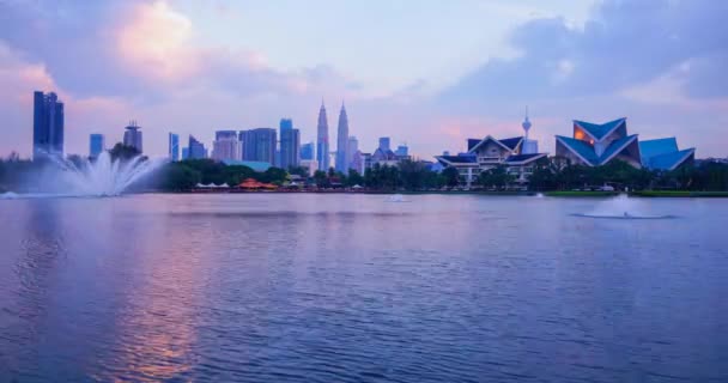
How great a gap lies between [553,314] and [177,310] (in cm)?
595

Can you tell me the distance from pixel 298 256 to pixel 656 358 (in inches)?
423

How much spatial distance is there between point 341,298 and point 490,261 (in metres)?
6.17

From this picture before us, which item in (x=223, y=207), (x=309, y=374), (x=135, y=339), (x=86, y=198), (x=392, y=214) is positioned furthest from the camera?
(x=86, y=198)

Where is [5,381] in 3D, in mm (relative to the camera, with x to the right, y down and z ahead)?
(-3861, 2043, 7141)

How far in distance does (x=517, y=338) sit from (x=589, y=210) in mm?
39676

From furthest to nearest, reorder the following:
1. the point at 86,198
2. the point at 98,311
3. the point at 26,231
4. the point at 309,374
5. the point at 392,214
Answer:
1. the point at 86,198
2. the point at 392,214
3. the point at 26,231
4. the point at 98,311
5. the point at 309,374

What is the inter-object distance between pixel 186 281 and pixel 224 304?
8.45ft

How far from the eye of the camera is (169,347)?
331 inches

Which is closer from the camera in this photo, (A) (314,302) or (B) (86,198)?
(A) (314,302)

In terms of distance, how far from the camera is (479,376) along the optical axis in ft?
24.2

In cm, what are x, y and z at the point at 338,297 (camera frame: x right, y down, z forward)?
(-45, 186, 1165)

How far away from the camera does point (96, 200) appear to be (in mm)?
61281

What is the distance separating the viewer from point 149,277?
13.8 metres

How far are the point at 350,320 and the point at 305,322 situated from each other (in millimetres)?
672

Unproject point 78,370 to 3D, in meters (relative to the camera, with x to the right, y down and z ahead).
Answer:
(-3.23, 2.03, 7.51)

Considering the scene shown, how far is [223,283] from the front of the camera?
43.0 feet

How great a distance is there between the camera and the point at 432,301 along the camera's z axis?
11.4 m

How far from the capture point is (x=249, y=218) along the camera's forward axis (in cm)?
3466

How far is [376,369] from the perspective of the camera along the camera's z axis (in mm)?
7566

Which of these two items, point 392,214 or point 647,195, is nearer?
point 392,214

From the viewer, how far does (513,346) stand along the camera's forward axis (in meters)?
8.55

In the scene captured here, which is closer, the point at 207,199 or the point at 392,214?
the point at 392,214
